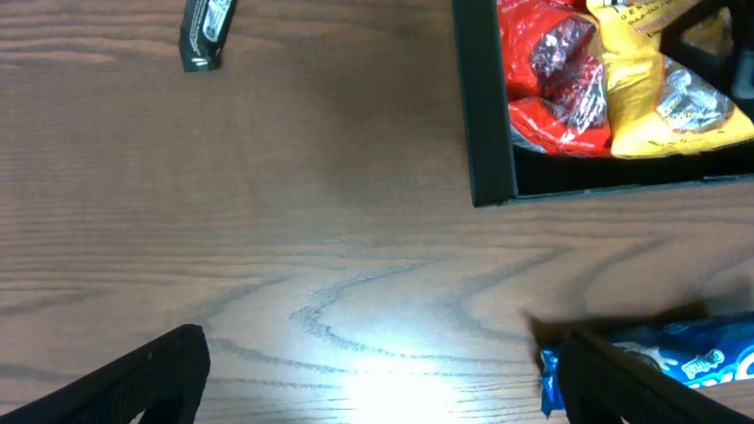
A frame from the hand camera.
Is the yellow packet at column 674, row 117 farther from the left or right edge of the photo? left
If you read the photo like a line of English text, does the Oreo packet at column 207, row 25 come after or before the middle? before
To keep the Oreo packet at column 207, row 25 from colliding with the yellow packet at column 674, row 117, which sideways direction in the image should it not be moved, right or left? right
